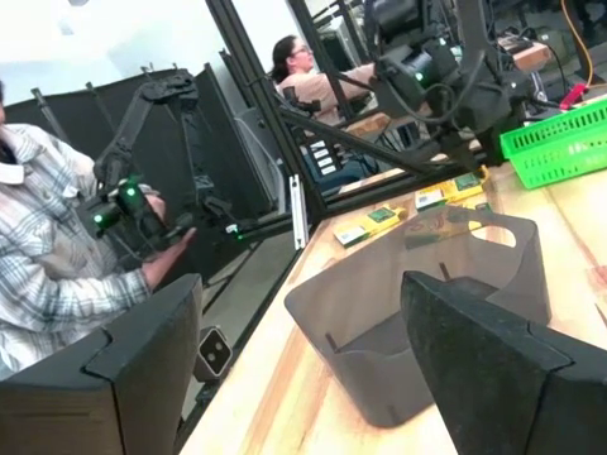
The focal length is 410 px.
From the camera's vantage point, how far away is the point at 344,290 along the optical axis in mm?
414

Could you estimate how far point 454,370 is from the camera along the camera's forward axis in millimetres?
89

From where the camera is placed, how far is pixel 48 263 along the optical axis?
759mm

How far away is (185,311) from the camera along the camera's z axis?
81mm

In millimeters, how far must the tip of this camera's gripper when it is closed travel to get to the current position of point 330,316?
307

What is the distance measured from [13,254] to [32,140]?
0.941 feet

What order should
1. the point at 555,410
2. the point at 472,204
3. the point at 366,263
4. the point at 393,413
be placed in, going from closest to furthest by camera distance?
the point at 555,410
the point at 393,413
the point at 366,263
the point at 472,204

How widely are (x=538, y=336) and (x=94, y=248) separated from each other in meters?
0.970

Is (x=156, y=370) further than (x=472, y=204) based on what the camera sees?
No

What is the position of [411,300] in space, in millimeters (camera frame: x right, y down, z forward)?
(28, 19, 108)

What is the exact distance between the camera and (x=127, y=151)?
2.329 ft

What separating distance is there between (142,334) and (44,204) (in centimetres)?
89.1

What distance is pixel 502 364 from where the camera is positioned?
2.92 inches

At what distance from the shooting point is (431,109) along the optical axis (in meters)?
0.532

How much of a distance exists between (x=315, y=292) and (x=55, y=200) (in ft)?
2.273

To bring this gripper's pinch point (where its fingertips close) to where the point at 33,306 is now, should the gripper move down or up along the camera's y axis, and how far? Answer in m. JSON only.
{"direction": "down", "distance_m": 0.121}

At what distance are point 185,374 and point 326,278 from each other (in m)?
0.328

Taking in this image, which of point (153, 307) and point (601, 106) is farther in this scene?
point (601, 106)

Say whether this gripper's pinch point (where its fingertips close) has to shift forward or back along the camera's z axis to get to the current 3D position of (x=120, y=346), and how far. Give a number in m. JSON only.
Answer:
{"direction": "back", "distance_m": 0.046}

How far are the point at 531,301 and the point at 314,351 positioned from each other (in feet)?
0.724

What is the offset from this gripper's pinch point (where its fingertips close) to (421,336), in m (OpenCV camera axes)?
(0.026, 0.008, -0.008)

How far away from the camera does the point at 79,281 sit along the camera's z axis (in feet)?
2.562

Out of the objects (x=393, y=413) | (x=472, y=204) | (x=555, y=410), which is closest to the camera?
(x=555, y=410)

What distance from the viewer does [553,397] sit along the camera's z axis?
6.4 cm

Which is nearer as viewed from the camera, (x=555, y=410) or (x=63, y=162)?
(x=555, y=410)

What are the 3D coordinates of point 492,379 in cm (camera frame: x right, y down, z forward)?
(3.4, 2.8, 7.7)

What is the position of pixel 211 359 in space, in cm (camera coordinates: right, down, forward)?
(-10.7, 15.4, 47.1)
